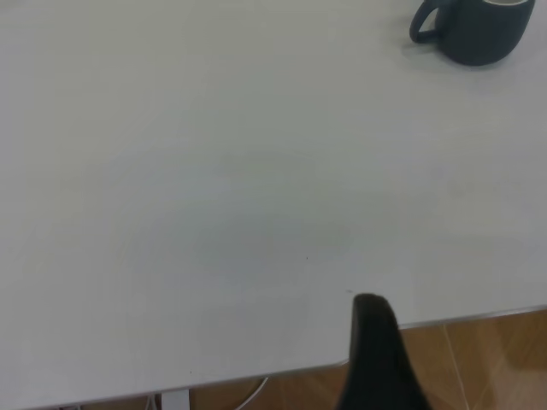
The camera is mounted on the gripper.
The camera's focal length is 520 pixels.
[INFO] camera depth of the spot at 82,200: 20.1 in
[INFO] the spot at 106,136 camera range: 21.3 in
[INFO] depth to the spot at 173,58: 23.0 in
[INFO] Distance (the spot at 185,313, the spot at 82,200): 6.1 in
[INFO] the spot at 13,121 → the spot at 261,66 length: 10.5 in
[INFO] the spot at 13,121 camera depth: 21.7 in
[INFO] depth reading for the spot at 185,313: 18.1 in
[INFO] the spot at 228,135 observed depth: 21.3 in
